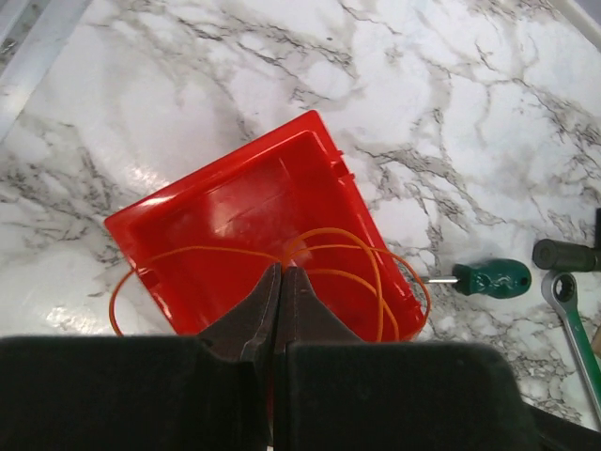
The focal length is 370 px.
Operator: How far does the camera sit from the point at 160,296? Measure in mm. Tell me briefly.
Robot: Maybe 176 millimeters.
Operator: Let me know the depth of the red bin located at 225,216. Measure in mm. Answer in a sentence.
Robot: It's about 258 millimeters away.
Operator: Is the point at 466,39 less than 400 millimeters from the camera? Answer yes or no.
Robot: Yes.
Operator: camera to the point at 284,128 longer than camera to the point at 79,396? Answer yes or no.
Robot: Yes.
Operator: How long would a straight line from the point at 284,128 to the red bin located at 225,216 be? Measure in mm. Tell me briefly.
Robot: 92 millimeters or so.
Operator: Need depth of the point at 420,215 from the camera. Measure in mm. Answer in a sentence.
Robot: The depth is 305 millimeters.
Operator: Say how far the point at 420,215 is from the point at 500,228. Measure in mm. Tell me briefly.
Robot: About 85 millimeters.
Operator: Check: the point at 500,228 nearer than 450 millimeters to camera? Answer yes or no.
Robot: Yes.
